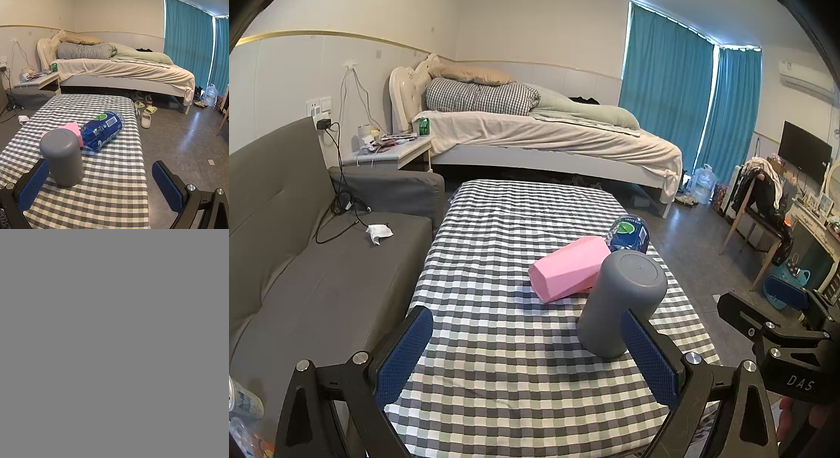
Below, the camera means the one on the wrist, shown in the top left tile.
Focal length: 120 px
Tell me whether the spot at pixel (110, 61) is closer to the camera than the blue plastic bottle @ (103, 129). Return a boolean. false
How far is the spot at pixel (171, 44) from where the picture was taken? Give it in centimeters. I'd say 247.8 centimeters.
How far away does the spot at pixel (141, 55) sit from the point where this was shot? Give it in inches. The depth is 71.3 inches.
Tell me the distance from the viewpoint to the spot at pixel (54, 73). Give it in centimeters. The spot at pixel (54, 73) sits about 128.4 centimeters away.
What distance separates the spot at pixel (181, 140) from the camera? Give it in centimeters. 112.5 centimeters.
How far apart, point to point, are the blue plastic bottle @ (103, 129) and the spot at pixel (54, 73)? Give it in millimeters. Estimated: 1314 millimeters.
